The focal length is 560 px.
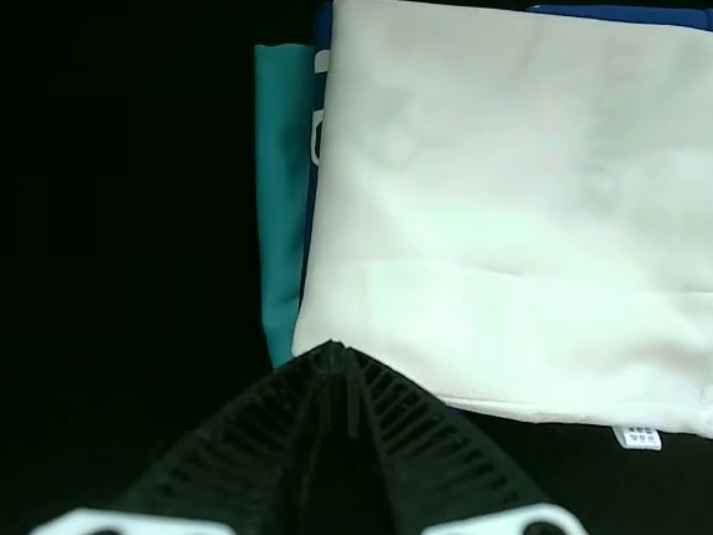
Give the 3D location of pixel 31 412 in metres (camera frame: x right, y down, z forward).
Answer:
(-0.144, 0.064, 0.253)

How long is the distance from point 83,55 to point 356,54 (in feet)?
0.417

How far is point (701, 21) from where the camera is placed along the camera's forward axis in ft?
0.760

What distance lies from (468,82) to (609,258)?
0.090 metres

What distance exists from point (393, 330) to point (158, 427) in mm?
123

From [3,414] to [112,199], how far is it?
10.6 centimetres

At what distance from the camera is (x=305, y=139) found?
0.239 metres

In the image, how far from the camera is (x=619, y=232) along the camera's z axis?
0.226 metres

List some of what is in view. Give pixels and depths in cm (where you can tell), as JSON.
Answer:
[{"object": "white shirt", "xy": [528, 214], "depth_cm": 22.4}, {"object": "blue shirt", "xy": [665, 18]}, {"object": "teal shirt", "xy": [281, 200], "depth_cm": 23.7}]

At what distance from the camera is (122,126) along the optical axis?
0.258 metres

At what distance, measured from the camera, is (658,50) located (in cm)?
22.8

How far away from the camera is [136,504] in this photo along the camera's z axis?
0.266 feet

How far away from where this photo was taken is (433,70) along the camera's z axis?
0.225 m

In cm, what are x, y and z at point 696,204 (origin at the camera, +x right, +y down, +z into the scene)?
(13.6, -2.5, 22.6)

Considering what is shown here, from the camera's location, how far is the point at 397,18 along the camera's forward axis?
0.735 feet
